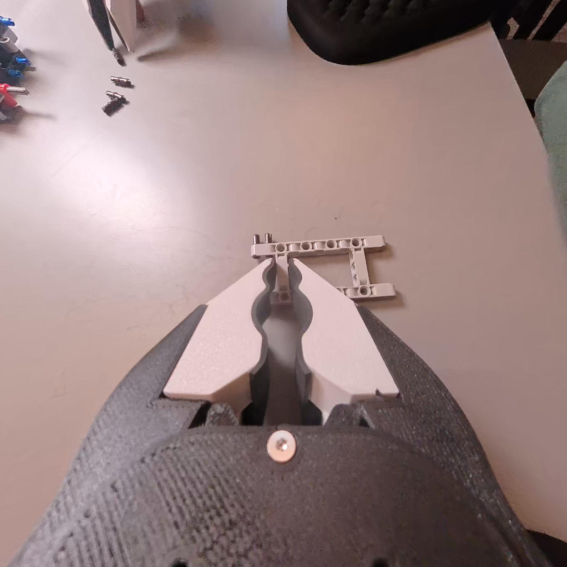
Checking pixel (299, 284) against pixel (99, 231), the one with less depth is pixel (299, 284).
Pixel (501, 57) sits twenty centimetres from the camera.
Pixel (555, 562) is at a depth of ten centimetres.
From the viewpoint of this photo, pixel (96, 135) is twenty centimetres away.
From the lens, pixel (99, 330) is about fifteen centimetres away.
